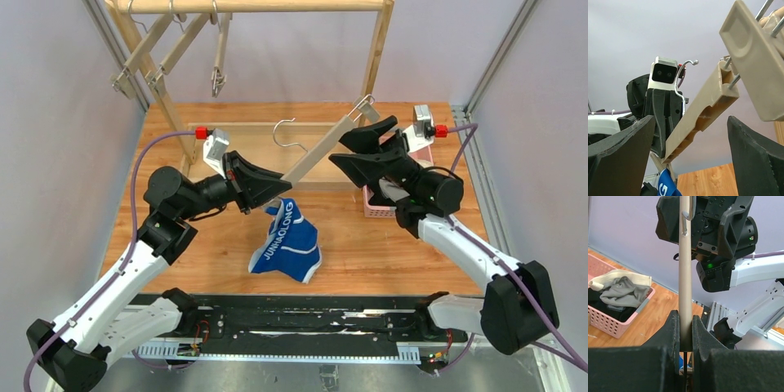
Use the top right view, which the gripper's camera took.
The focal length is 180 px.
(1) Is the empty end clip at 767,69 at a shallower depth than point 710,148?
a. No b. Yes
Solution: b
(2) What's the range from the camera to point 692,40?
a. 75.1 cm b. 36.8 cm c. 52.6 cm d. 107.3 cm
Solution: a
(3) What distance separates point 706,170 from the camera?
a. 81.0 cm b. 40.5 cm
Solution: a
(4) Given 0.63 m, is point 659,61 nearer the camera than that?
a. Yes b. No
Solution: a
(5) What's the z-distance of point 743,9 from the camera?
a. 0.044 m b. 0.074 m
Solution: b
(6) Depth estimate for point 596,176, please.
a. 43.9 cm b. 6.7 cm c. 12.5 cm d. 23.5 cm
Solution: b
